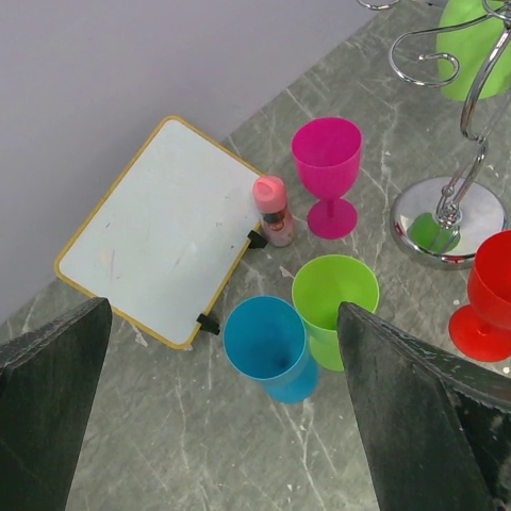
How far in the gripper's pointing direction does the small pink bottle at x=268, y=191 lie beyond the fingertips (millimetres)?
328 millimetres.

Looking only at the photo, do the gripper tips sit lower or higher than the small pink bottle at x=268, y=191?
In the photo, the gripper tips appear lower than the small pink bottle at x=268, y=191.

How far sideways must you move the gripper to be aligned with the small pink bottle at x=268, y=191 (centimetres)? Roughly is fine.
5 centimetres to the right or so.

